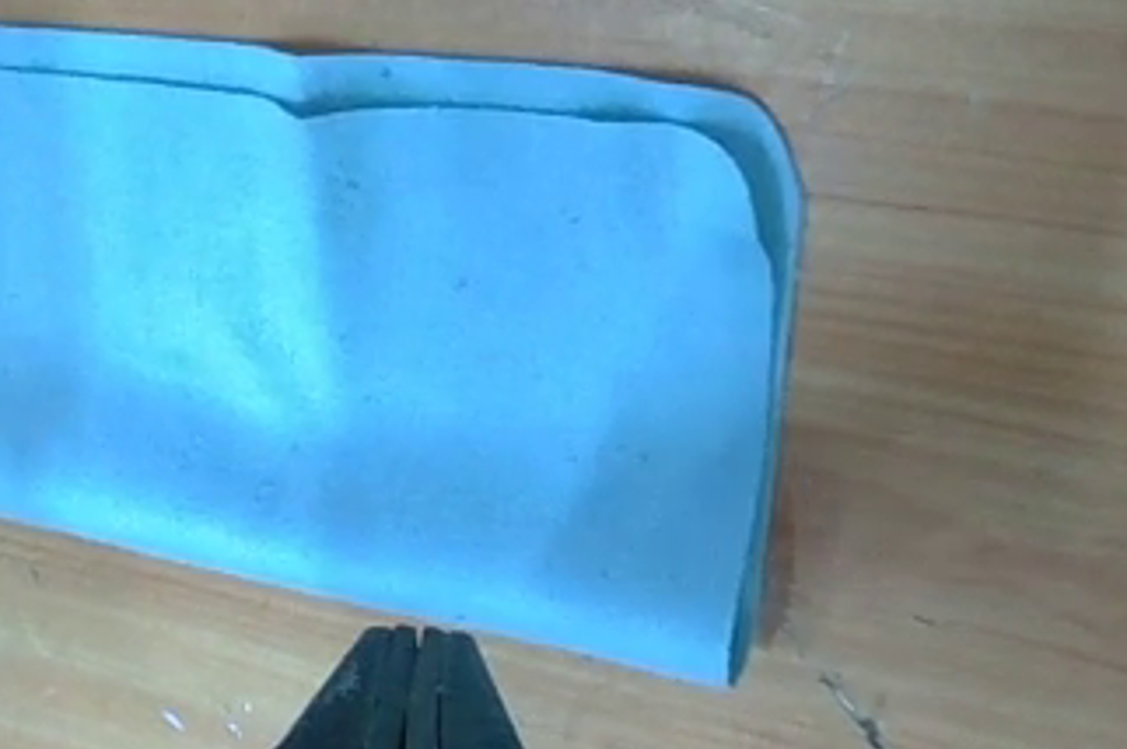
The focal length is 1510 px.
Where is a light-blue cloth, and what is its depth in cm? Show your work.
Pixel: (302, 320)
Edges: (232, 572), (308, 56)
Span in the image = sqrt((308 - 232)**2 + (572 - 56)**2) = 522 px
Physical span ~ 6.3 cm
Distance = focal length * physical span / span in the image = 1510 * 6.3 / 522 = 18.2 cm
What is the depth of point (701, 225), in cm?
15.7
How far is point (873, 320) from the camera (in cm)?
15.4
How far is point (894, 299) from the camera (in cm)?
15.2
